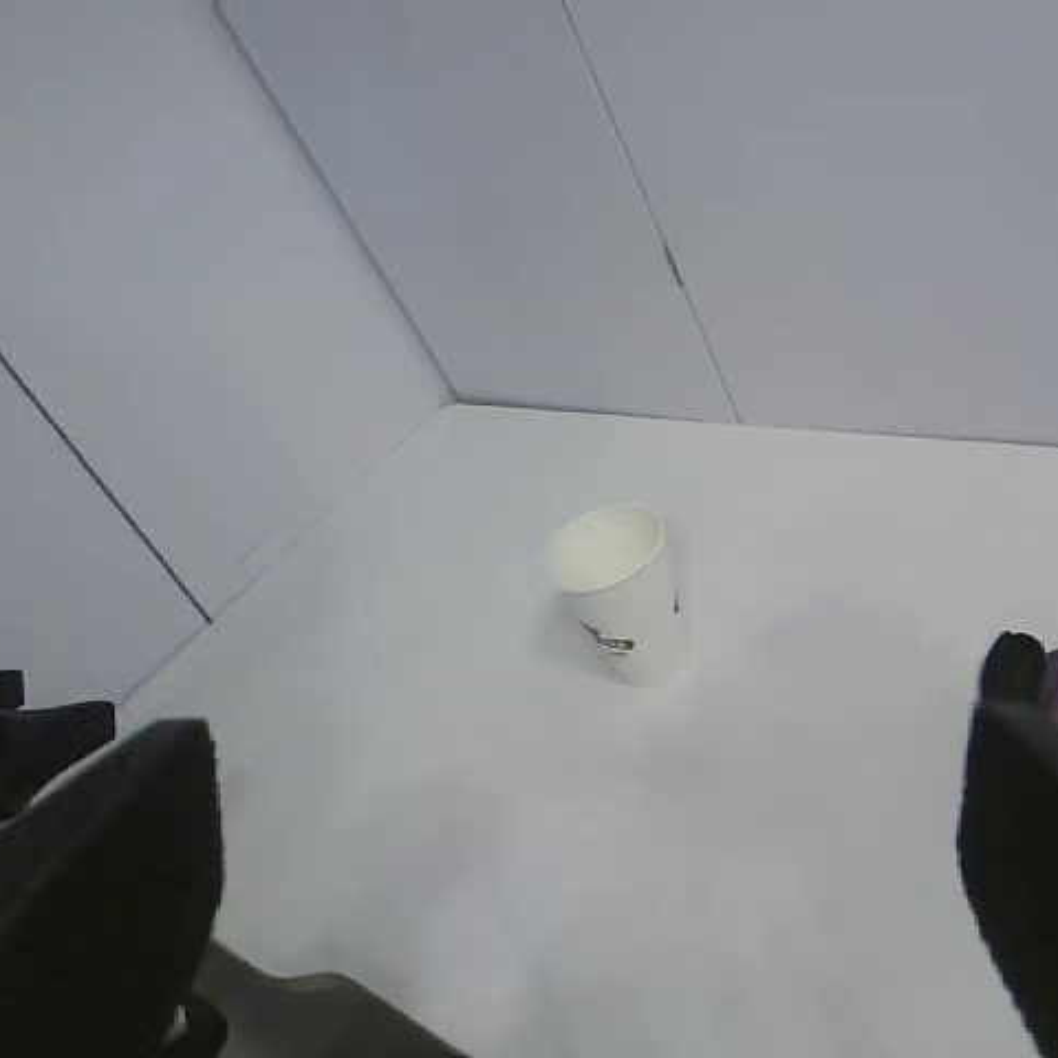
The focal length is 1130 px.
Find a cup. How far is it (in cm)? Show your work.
Position in the image: (609, 560)
Endpoints: (599, 510), (637, 685)
Size in the image = sqrt((637 - 599)**2 + (685 - 510)**2) = 179 px
Physical size ~ 12.1 cm
Depth = focal length * physical size / size in the image = 1130 * 12.1 / 179 = 76.4 cm
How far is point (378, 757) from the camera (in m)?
0.823
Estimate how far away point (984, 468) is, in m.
0.865
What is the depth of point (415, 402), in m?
1.272
